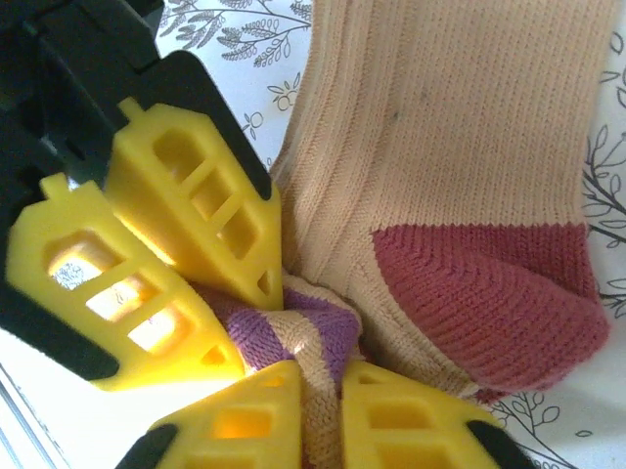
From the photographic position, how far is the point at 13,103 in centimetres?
7.3

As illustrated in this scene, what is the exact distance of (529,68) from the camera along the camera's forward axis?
89mm

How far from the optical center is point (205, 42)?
0.15 meters

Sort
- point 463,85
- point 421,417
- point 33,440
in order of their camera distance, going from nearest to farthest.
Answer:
point 421,417, point 463,85, point 33,440

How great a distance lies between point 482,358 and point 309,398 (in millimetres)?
37

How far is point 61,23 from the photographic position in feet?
0.22

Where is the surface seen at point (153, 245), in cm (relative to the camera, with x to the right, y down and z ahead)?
(-4.0, 0.3, 9.3)

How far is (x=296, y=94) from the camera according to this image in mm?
117

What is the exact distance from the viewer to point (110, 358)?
0.232 feet

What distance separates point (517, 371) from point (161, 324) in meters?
0.07

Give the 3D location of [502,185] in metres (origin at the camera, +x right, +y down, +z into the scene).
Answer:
(0.043, -0.011, 0.089)

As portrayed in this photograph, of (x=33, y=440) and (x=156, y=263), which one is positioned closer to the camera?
(x=156, y=263)

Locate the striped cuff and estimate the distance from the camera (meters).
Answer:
(311,337), 0.084 meters

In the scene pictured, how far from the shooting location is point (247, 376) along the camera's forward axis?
0.273ft

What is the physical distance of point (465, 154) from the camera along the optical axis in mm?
92

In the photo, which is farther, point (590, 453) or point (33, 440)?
point (33, 440)

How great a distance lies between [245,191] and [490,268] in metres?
0.06

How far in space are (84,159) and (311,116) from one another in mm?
59
